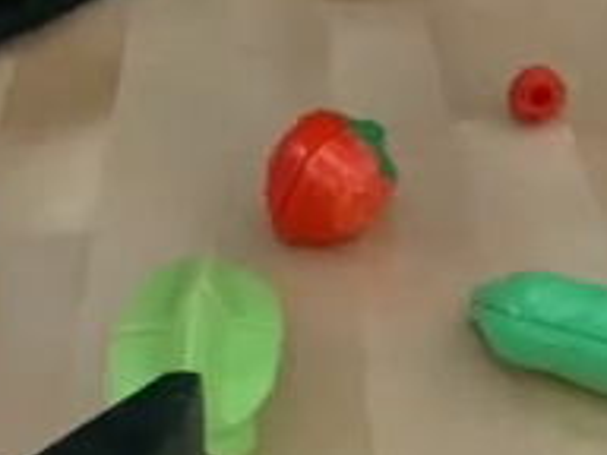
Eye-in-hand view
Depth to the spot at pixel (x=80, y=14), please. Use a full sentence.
From where the picture was taken, the spot at pixel (x=80, y=14) is about 49.4 centimetres away.
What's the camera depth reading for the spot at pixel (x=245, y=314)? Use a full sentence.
From where the picture was taken, the spot at pixel (x=245, y=314) is about 29.3 centimetres away.
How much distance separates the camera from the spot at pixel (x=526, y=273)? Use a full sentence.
From the viewpoint of this photo, the spot at pixel (x=526, y=273) is 31.9 centimetres away.
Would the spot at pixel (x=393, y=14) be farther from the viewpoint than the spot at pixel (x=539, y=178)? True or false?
True
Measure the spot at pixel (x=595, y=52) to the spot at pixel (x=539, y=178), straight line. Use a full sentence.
From the spot at pixel (x=595, y=52) to the spot at pixel (x=539, y=178) it is 10.1 centimetres.
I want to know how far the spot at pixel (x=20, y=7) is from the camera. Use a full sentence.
The range from the camera to the spot at pixel (x=20, y=7) is 47.6 centimetres.
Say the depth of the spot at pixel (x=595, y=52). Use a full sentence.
The spot at pixel (x=595, y=52) sits 46.0 centimetres from the camera.
